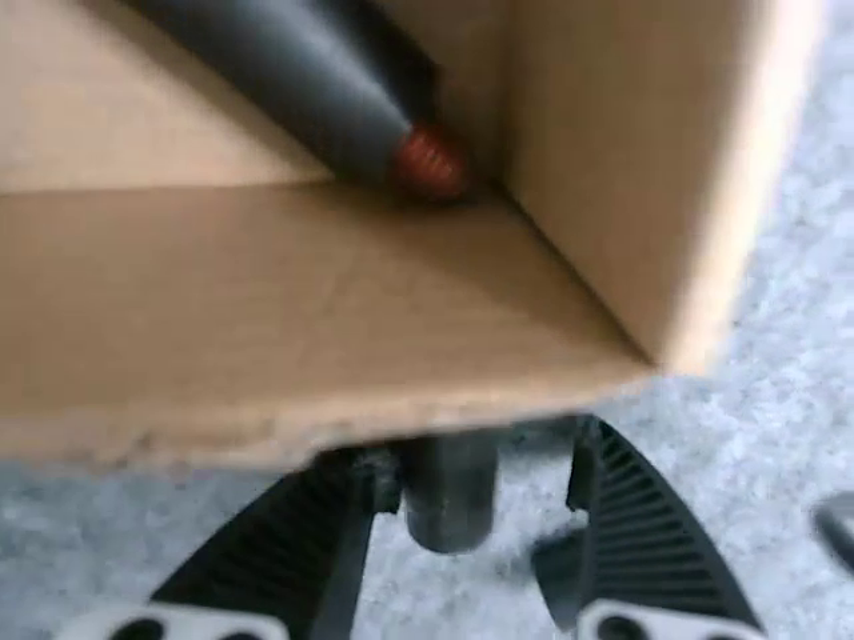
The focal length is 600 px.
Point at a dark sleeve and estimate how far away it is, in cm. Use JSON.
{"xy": [449, 491], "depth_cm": 10.1}
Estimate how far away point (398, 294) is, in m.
0.062
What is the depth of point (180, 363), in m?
0.052
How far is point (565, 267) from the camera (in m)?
0.069
